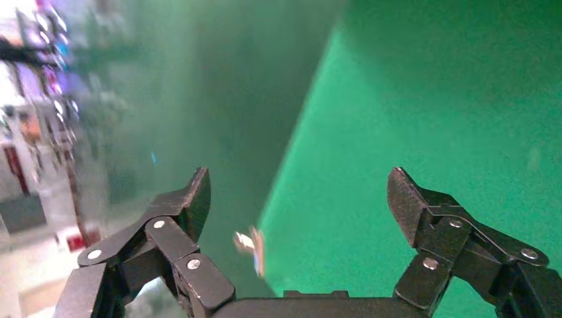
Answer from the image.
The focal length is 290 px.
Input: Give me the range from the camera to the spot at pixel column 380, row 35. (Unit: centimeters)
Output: 24.0cm or so.
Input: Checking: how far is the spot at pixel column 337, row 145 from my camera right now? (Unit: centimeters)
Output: 30.1cm, roughly.
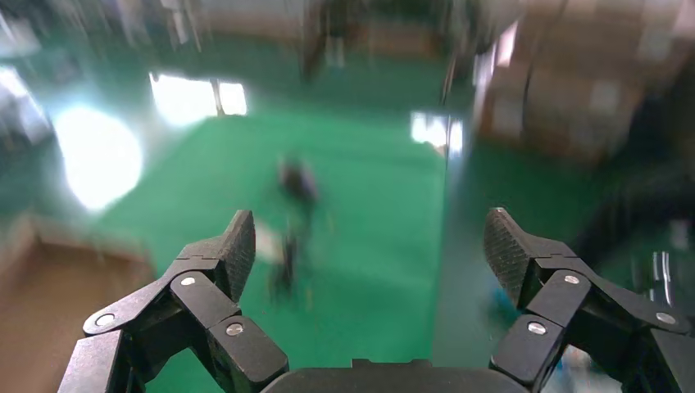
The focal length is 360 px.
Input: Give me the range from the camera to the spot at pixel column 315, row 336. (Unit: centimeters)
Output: 40.6cm or so.
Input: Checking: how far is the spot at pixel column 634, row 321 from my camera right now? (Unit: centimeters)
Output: 9.4cm, roughly.
